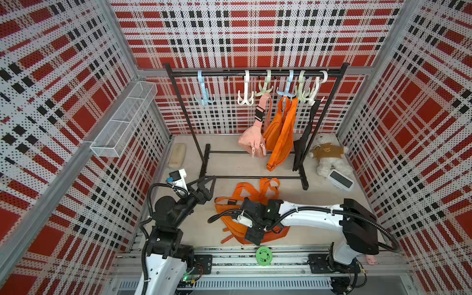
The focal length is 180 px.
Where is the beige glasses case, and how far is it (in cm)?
(178, 154), 108.9 cm
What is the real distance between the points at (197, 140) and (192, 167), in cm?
21.3
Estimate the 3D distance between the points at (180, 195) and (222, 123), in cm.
71.9
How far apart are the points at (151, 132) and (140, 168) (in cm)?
22.8
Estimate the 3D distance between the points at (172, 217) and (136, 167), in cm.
54.7
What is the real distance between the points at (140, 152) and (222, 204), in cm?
51.6
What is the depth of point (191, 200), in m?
0.61
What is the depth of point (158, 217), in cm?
49.7
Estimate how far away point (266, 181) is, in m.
0.99
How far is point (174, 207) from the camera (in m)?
0.52
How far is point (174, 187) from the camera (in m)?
0.59
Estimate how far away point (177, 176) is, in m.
0.61
